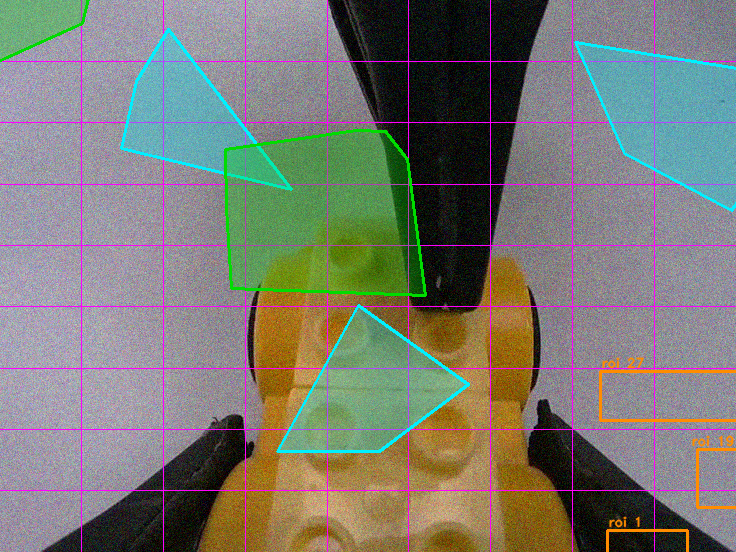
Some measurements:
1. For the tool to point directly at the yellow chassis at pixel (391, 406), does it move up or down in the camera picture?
Up.
